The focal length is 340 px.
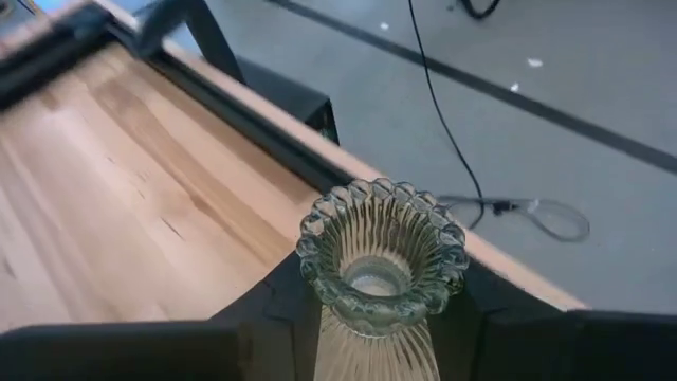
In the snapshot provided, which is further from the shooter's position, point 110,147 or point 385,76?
point 385,76

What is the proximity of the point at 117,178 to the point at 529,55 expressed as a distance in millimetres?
1636

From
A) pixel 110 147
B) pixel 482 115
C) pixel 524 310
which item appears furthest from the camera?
pixel 482 115

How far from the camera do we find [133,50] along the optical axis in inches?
14.09

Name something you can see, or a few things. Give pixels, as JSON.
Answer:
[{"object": "ribbed greenish glass holder", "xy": [382, 254]}]

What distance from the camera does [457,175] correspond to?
1.21 metres

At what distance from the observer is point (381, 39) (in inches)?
65.73

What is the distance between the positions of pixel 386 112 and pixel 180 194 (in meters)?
1.23

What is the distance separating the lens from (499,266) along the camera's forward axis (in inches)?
7.73

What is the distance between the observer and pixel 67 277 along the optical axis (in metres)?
0.25

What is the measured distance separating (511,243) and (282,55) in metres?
1.36

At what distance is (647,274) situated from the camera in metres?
0.94

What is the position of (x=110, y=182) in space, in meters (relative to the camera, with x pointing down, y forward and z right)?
(-0.009, 0.298, -0.197)

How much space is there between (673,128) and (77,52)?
5.397 feet

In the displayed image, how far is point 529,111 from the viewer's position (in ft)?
4.26

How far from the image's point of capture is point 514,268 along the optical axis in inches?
7.77

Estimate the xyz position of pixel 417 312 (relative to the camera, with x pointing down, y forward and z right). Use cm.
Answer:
(2.6, 7.5, 1.8)

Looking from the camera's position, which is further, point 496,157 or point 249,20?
point 249,20
